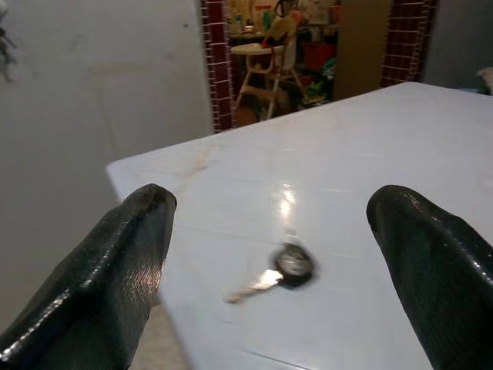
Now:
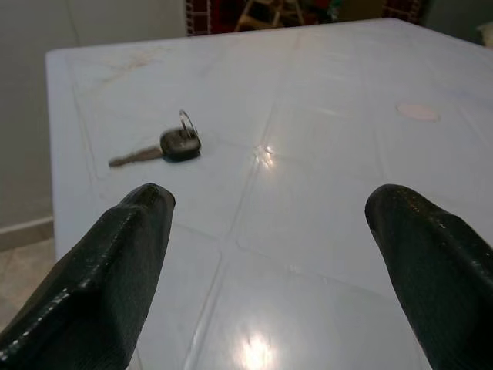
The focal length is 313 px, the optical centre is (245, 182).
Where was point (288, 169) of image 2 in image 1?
hidden
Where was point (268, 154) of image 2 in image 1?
hidden
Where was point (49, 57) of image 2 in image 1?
[111, 169]
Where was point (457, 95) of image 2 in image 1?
out of view
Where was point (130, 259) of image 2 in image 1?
on the gripper
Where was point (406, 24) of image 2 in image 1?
[421, 84]
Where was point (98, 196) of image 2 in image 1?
[239, 349]
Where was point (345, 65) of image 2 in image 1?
[398, 141]
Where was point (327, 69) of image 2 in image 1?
[384, 148]
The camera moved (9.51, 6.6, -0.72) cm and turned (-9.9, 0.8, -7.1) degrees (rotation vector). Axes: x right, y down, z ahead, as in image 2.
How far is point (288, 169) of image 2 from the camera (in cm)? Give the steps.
In image 1: hidden, so can't triangulate
Depth: about 28.0 cm
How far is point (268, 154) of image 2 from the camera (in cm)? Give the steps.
In image 1: hidden, so can't triangulate
Depth: about 29.7 cm
